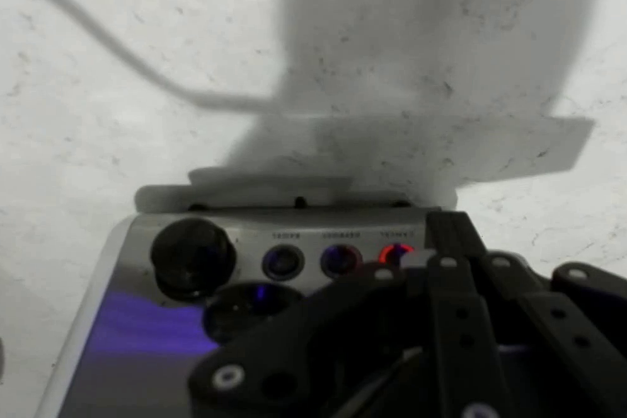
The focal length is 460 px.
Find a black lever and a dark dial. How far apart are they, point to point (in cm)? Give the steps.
Black lever: pixel (248, 309), depth: about 16.5 cm
Dark dial: pixel (191, 258), depth: about 16.2 cm
Gap in the image plane: about 2.7 cm
Depth gap = 16.5 - 16.2 = 0.3 cm
Straight-line distance = sqrt(gap in the image plane^2 + depth gap^2) = sqrt(2.7^2 + 0.3^2) = 2.7 cm
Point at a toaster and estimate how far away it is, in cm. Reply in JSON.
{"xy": [137, 367], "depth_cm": 15.1}
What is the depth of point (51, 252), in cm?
25.4
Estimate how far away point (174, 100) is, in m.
0.176
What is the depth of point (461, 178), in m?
0.216
